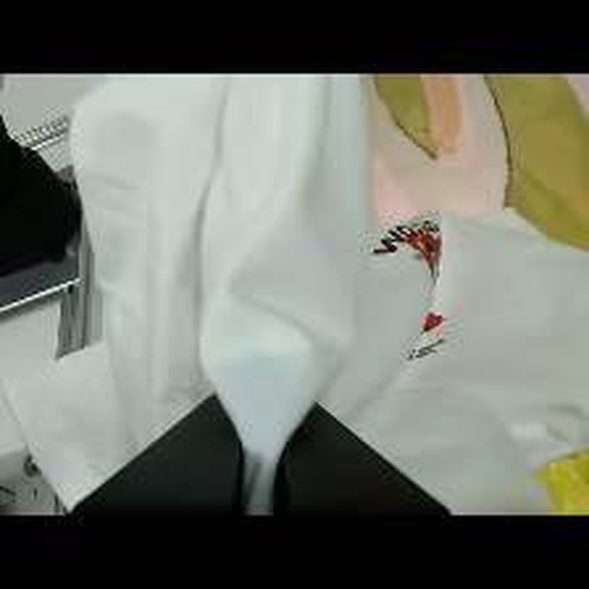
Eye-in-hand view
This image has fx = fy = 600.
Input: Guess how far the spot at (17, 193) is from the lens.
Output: Roughly 57.1cm
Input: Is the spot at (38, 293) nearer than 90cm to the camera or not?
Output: Yes
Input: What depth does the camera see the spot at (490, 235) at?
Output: Roughly 41.3cm
